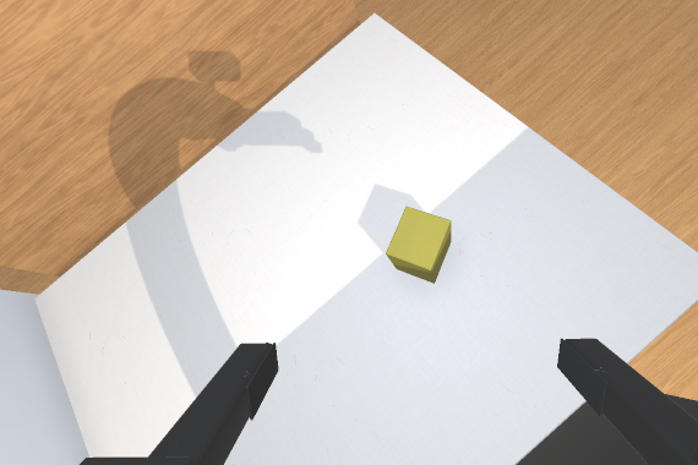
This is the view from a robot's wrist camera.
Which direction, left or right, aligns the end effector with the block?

right

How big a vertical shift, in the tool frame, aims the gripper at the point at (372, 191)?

2.7 centimeters up

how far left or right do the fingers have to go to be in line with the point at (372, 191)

3.0 centimeters to the left

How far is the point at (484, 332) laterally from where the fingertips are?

11.7 centimeters to the right

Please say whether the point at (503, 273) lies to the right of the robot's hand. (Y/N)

Y

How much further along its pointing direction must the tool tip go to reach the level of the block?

27.2 centimeters

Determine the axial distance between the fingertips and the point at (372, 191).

41.7 centimeters

